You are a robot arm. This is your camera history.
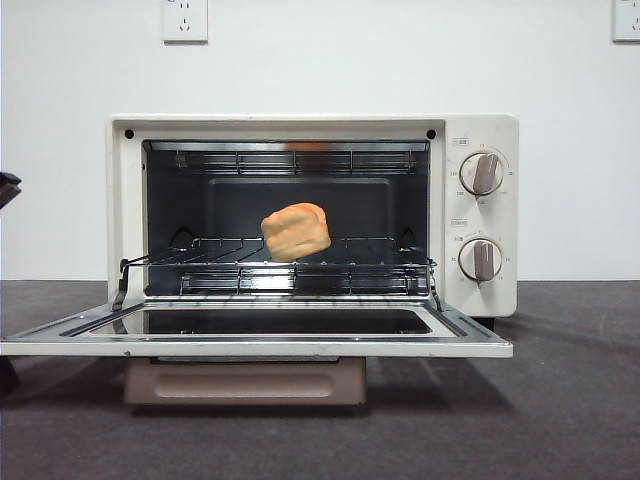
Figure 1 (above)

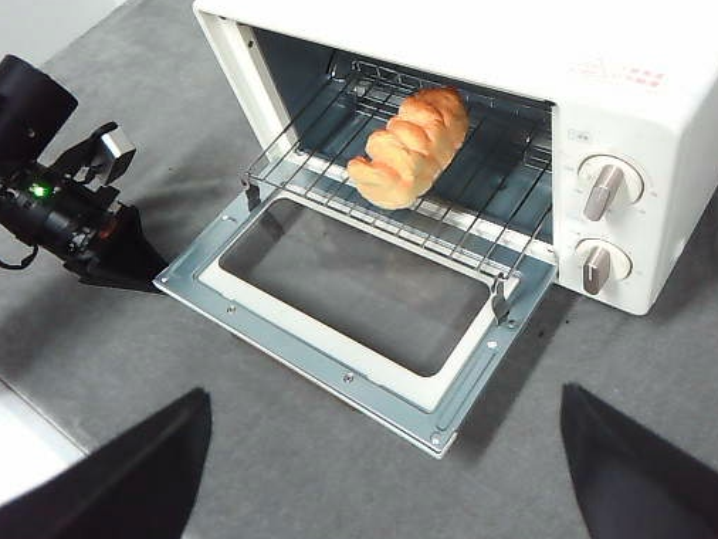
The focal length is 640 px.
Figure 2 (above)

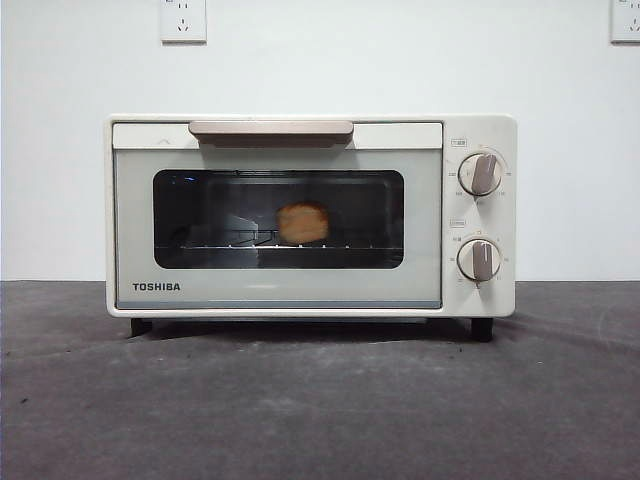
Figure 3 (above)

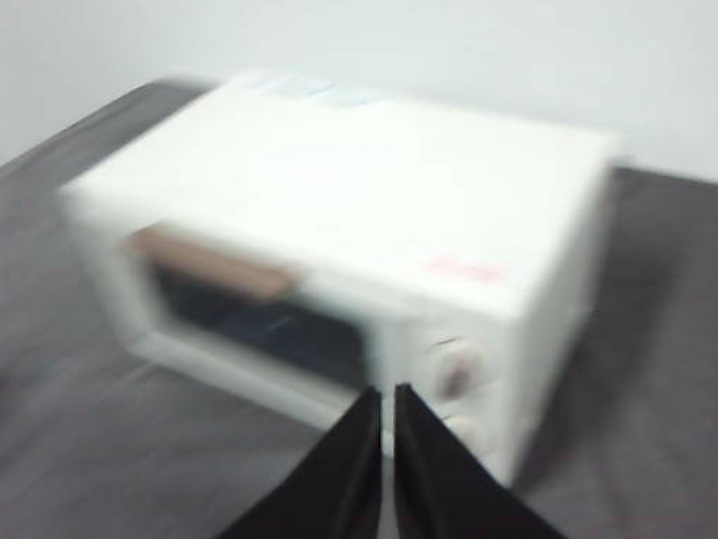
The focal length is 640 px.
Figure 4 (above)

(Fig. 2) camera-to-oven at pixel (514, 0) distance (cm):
38.9
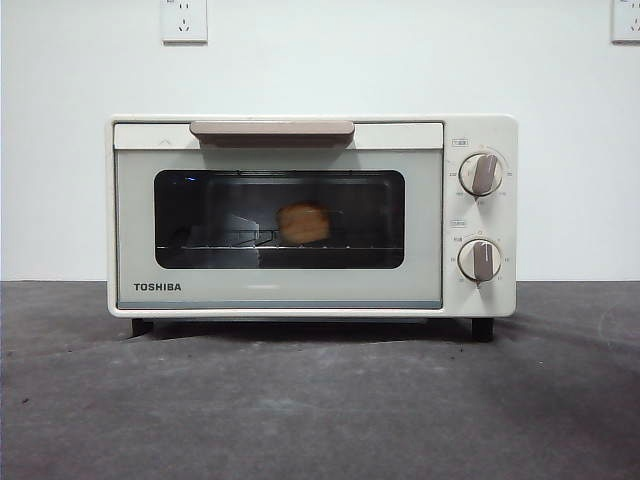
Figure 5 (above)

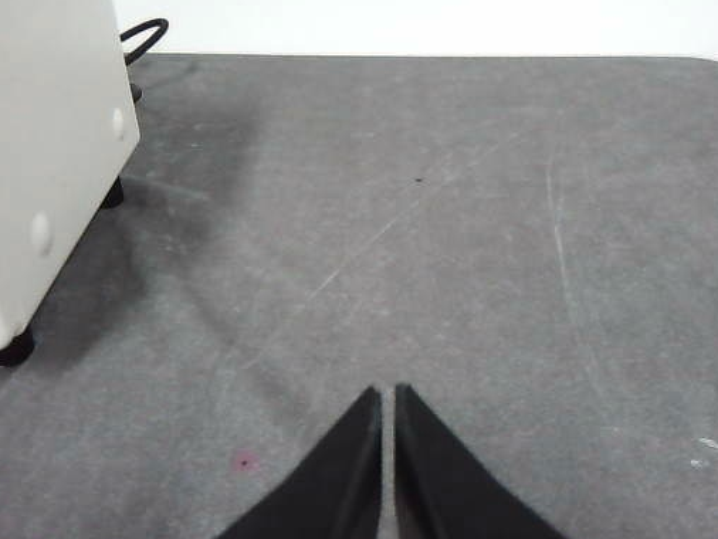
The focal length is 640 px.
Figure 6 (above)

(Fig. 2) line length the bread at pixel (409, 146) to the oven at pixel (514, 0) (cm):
11.6
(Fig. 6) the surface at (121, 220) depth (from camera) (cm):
39.9
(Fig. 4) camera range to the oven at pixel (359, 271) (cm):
38.8
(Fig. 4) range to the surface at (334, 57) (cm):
88.9
